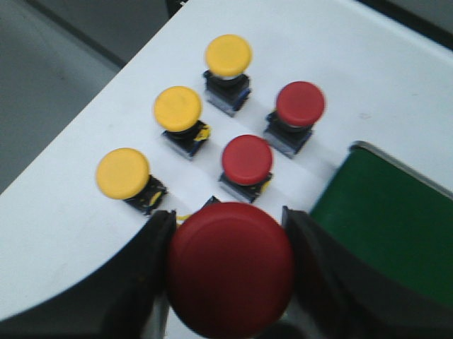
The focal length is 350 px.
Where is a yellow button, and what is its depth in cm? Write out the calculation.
Pixel: (123, 169)
Opposite edges: (96, 173), (148, 173)
Size in pixels = 148 - 96 = 52 px
True size ~ 3.7 cm
Depth = focal length * true size / size in pixels = 350 * 3.7 / 52 = 24.9 cm
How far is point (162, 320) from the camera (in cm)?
10.3
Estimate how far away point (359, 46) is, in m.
0.369
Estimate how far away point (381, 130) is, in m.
0.337
